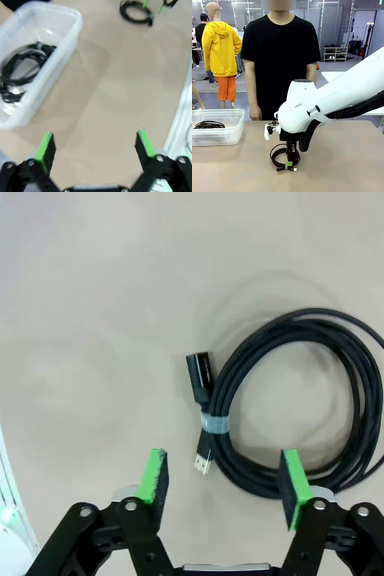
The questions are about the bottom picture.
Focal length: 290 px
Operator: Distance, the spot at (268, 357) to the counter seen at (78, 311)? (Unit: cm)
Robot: 13.6 cm
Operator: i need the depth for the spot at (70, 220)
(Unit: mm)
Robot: 174 mm
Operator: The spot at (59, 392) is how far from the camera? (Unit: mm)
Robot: 208 mm
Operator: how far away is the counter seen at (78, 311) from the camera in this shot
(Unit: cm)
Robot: 19.1 cm
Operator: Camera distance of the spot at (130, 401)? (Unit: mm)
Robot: 203 mm
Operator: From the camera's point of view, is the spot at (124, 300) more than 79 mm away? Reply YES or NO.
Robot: YES
